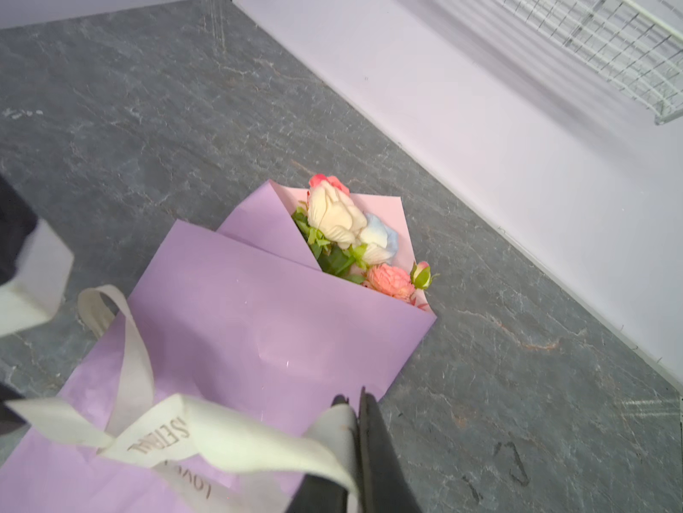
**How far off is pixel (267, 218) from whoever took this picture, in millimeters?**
I'd estimate 347 mm.

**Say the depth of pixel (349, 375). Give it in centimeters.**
I'd say 29.8 cm.

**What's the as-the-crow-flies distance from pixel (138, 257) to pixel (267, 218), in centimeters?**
About 14.6 cm, straight-line.

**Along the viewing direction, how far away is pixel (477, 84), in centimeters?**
About 42.8 cm.

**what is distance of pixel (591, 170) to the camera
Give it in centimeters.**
Its depth is about 39.8 cm.

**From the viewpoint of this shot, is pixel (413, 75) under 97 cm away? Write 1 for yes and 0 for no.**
1

